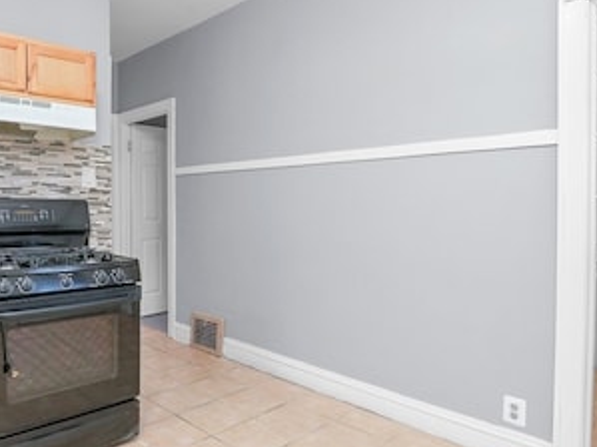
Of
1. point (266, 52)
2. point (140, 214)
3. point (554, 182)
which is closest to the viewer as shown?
point (554, 182)

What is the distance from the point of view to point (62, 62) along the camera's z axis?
90.2 inches

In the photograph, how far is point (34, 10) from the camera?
7.91 feet

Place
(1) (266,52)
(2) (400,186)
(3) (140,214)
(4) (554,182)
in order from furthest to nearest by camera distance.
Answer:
(3) (140,214), (1) (266,52), (2) (400,186), (4) (554,182)

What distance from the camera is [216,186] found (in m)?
3.72

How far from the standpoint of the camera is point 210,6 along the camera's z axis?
349 centimetres

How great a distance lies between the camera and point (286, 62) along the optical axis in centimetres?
322

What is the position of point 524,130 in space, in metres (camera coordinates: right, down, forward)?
(0.96, -0.43, 2.37)

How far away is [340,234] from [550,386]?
3.99 feet

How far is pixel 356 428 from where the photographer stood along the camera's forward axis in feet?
8.90

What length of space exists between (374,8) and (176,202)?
7.17 ft

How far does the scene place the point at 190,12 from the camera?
3562 mm

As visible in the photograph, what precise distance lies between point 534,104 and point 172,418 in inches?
92.3

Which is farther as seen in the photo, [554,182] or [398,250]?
[398,250]

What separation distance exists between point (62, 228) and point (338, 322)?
172 centimetres

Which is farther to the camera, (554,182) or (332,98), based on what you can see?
(332,98)

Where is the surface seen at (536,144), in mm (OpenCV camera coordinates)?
(994, -361, 2335)

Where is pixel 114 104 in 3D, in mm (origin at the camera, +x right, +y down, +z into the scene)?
(-1878, -1214, 4578)

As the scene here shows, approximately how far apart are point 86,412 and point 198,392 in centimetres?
93

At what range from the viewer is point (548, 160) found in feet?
7.62

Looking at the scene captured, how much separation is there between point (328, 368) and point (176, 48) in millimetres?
2794

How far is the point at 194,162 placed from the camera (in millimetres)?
3868

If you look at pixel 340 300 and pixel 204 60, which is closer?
pixel 340 300
